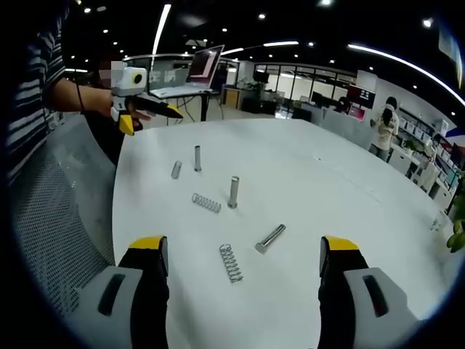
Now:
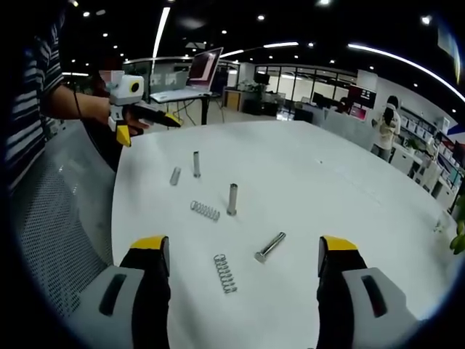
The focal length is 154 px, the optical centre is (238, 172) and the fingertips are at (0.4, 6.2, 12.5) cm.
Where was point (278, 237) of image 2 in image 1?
[278, 229]
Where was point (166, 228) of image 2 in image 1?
[166, 222]
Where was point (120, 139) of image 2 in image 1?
[123, 128]
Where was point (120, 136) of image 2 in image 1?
[123, 125]
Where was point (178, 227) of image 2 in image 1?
[179, 221]
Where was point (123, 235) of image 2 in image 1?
[122, 230]
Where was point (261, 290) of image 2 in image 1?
[263, 281]
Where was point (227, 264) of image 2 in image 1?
[233, 254]
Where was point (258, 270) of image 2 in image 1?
[259, 262]
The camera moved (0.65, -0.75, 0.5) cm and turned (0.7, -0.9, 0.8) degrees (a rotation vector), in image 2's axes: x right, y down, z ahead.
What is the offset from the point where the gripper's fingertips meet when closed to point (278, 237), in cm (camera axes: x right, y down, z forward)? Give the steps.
Same point in image 1: (278, 229)
Lens distortion: small
Without the rotation = (278, 229) rotated by (-0.7, 0.9, -0.8) degrees = (282, 231)
Parallax in y = 231 - 237 = -6 px, too small to triangulate
Depth ~ 21.4 cm
Right of the camera ~ 6.1 cm
Down from the camera ~ 9.9 cm
From the fingertips = (right, down, depth) - fingertips = (6.1, 9.9, 21.4) - (0.4, 6.2, 12.5) = (5.7, 3.7, 8.9) cm
If I closed now, would that point be between the fingertips? no
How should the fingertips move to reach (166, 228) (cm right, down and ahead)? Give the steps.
Same point in image 1: (166, 222)
Lens distortion: too large to triangulate
Depth ~ 21.1 cm
Right of the camera ~ -11.3 cm
Down from the camera ~ 8.8 cm
From the fingertips = (right, down, depth) - fingertips = (-11.3, 8.8, 21.1) - (0.4, 6.2, 12.5) = (-11.7, 2.6, 8.6) cm
If I closed now, would that point be between the fingertips? no
